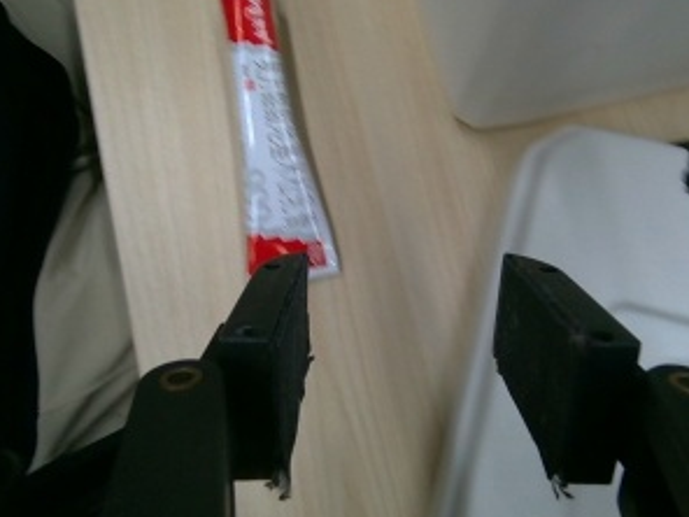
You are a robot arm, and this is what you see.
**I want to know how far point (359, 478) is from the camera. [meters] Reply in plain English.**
Close to 0.189 metres.

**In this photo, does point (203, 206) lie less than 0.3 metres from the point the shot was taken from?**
yes

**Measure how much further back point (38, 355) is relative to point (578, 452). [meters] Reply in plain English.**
Something like 0.185 metres.

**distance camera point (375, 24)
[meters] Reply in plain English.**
0.215 metres, roughly.

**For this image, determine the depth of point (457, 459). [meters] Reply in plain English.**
Point (457, 459) sits about 0.191 metres away.

